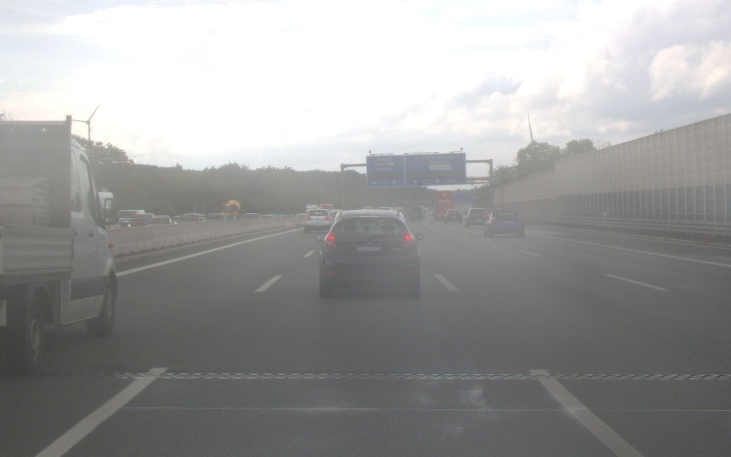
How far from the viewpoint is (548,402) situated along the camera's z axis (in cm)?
1067

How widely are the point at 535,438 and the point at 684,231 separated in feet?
196

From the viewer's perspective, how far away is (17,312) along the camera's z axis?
39.6 ft

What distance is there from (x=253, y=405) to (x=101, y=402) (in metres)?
1.18

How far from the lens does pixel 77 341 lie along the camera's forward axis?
1406 cm

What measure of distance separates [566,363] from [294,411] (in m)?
3.74

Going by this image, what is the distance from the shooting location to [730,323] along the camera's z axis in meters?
17.6

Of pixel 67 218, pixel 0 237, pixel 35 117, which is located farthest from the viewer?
pixel 67 218

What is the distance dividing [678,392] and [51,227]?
575 cm

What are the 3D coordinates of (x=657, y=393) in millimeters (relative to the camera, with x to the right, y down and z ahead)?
(2353, 1321, 11107)

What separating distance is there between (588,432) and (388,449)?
1.52 m

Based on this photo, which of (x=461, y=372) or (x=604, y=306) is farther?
(x=604, y=306)

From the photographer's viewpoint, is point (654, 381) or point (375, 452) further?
point (654, 381)

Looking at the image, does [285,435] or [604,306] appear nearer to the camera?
[285,435]

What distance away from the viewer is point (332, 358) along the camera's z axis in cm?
1342

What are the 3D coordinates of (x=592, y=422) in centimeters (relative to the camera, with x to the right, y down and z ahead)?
(160, 136, 975)

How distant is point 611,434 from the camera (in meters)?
9.21

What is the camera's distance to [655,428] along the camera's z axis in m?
9.61

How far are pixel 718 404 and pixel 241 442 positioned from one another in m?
3.90

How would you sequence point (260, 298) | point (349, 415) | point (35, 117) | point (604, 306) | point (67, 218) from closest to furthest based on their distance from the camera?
point (349, 415), point (35, 117), point (67, 218), point (604, 306), point (260, 298)

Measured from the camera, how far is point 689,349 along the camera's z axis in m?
14.5

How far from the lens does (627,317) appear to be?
18560mm

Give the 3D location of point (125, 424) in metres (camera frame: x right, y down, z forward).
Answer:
(-1.67, 1.35, 9.60)
